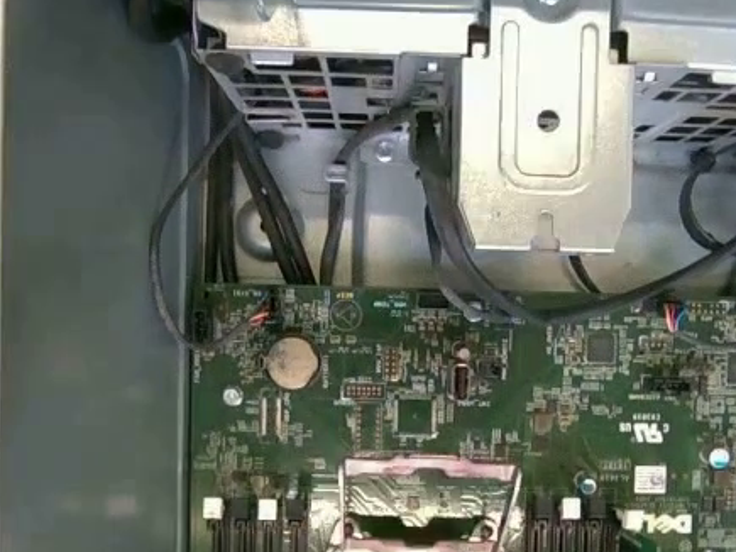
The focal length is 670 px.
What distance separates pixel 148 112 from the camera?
22.3 cm

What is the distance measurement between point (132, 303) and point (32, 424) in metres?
0.068

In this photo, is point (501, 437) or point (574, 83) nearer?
point (574, 83)

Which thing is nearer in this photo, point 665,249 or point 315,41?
point 315,41

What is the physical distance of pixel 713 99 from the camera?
21.4 cm

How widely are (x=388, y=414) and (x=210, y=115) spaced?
13.7 centimetres

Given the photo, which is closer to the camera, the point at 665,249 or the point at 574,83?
the point at 574,83

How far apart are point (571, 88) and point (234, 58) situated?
3.73 inches

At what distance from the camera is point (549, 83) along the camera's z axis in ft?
0.607

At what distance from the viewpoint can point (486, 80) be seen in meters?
0.186

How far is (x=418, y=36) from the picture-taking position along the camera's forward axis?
189mm

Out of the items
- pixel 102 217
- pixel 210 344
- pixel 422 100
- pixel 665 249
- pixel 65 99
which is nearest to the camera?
pixel 65 99

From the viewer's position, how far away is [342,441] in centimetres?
26.4

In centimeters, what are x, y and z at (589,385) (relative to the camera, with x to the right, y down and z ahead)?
(8.9, 4.4, 26.3)

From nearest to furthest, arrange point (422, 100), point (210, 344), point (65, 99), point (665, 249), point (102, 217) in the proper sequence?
1. point (65, 99)
2. point (102, 217)
3. point (422, 100)
4. point (210, 344)
5. point (665, 249)

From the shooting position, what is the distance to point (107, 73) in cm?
19.1

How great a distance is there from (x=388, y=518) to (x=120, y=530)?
4.11 inches

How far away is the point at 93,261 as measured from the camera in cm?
18.1

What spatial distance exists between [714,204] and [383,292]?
0.479ft

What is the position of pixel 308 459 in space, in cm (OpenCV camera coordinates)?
(-2.3, 7.3, 26.4)

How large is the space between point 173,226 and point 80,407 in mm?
93

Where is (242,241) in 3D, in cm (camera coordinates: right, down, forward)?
(-5.2, -1.4, 28.4)

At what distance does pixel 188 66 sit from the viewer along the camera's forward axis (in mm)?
263
